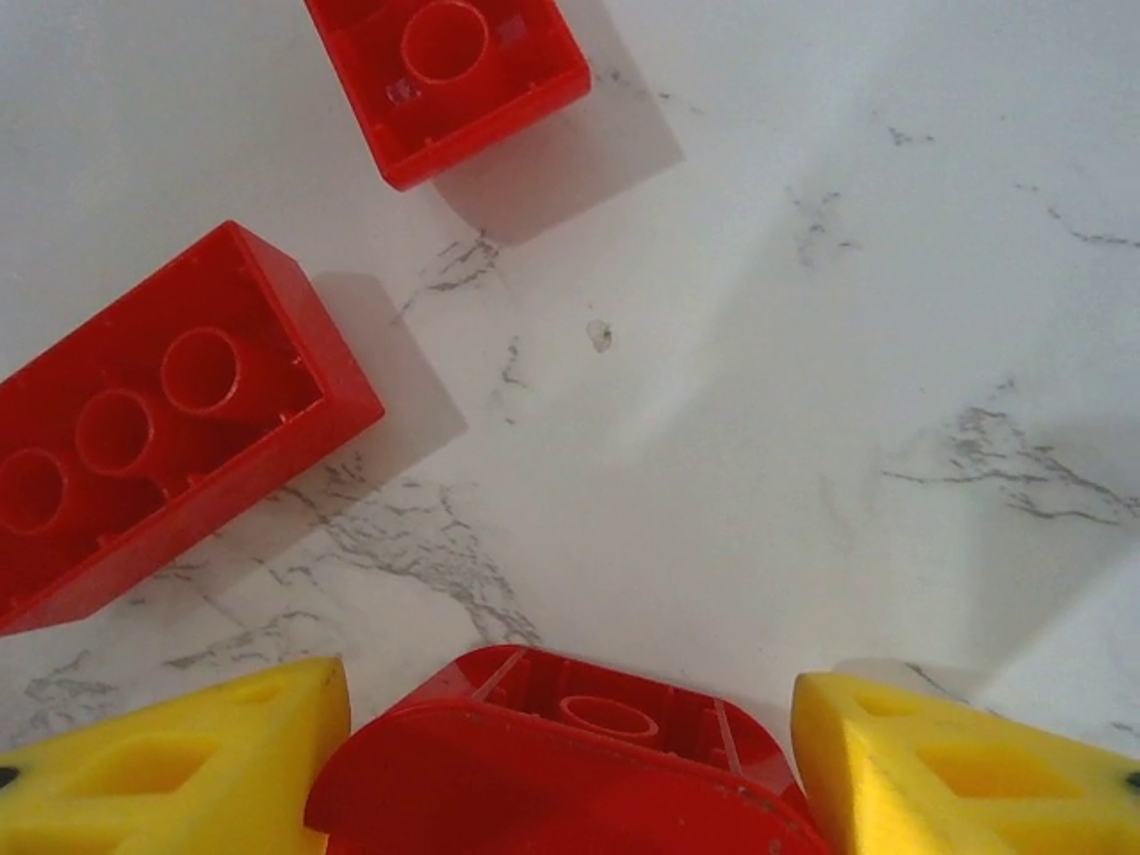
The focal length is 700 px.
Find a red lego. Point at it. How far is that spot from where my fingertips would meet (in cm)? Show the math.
Where the fingertips would meet: at (574, 703), depth ≈ 9.3 cm
Red lego: at (211, 383), depth ≈ 10.3 cm
Ahead = object depth - fingertip depth = 10.3 - 9.3 = 1.0 cm
Right of the fingertips ≈ -5.4 cm
Down from the fingertips ≈ -4.3 cm
Straight-line distance = √(ahead² + right² + down²) = √(1.0² + (-5.4)² + (-4.3)²) = 7.0 cm
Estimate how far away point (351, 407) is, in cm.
10.1
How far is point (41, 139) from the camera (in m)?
0.133
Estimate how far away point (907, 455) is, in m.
0.105
